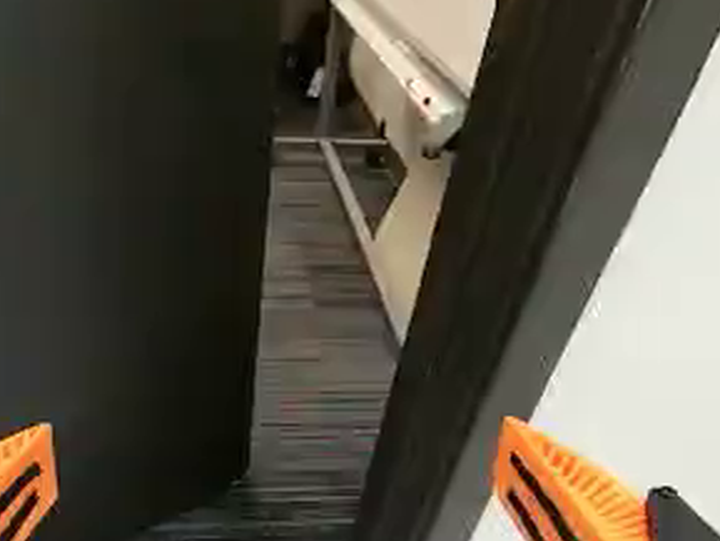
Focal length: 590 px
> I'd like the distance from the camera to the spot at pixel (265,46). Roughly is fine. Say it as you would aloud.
Seventy-three centimetres.
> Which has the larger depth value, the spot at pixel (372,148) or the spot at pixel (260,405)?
The spot at pixel (372,148).
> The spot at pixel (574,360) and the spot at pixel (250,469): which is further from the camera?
The spot at pixel (250,469).
